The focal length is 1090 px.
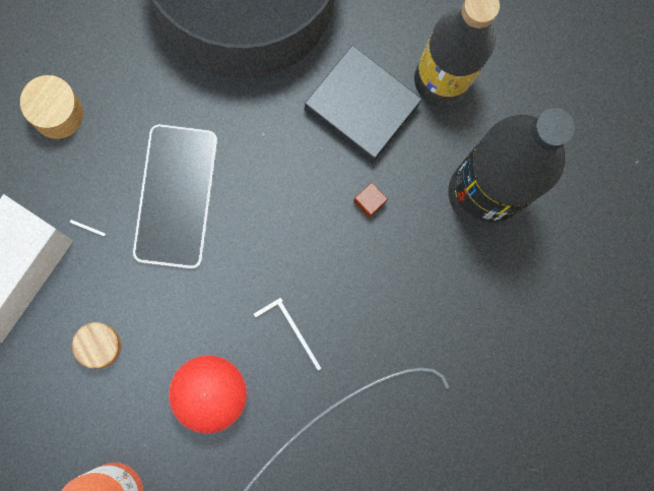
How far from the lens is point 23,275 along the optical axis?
1.030m

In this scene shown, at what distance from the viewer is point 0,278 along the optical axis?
40.32 inches

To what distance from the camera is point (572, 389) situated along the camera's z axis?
1126mm

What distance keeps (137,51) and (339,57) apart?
0.214 meters

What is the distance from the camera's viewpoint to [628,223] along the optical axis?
3.775ft

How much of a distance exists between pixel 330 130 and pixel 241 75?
11.0cm

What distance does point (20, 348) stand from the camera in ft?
3.632

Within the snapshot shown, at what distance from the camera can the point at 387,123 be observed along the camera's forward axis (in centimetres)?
112.0

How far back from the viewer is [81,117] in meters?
1.133

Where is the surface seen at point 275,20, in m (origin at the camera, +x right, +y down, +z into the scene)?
(-0.055, -0.239, 1.157)

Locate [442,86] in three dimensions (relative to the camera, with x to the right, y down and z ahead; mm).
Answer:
(115, -159, 1088)

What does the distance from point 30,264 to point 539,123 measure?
0.495 metres

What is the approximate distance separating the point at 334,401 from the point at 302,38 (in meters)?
0.368

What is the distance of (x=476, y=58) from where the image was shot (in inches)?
39.68

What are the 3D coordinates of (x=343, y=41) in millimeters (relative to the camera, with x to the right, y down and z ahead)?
(18, -218, 1161)

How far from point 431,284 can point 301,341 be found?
14.8 centimetres

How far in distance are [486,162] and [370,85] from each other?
0.216 metres

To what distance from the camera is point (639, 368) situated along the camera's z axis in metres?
1.132
